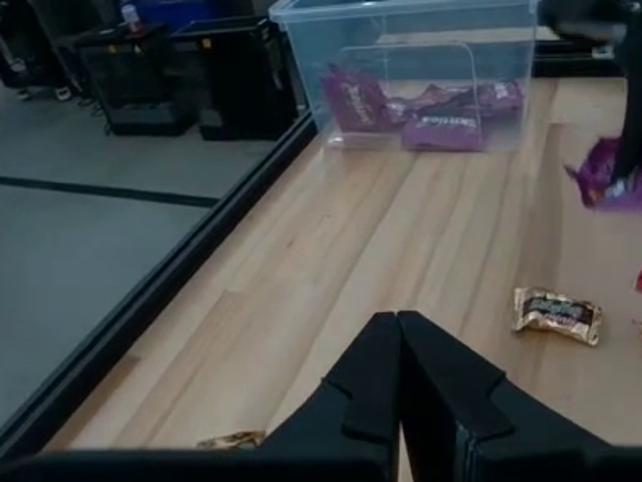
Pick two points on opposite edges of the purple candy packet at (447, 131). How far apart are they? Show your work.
True size ~ 7.9 cm
Edge pixels: (401, 131), (482, 131)
Size in the image = 482 - 401 = 81 px
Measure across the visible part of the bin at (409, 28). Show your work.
True size ~ 21.8 cm
Edge pixels: (293, 50), (532, 50)
Size in the image = 532 - 293 = 239 px
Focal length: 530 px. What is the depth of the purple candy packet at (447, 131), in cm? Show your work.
Depth = focal length * true size / size in the image = 530 * 7.9 / 81 = 51.7 cm
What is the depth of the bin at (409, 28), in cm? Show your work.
Depth = focal length * true size / size in the image = 530 * 21.8 / 239 = 48.3 cm
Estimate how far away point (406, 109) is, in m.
0.510
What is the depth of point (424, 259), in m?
0.400
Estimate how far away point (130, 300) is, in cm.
39.4
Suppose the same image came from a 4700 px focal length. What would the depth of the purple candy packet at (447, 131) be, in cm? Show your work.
Depth = focal length * true size / size in the image = 4700 * 7.9 / 81 = 458.4 cm
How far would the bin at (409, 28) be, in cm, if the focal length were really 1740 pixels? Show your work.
Depth = focal length * true size / size in the image = 1740 * 21.8 / 239 = 158.7 cm
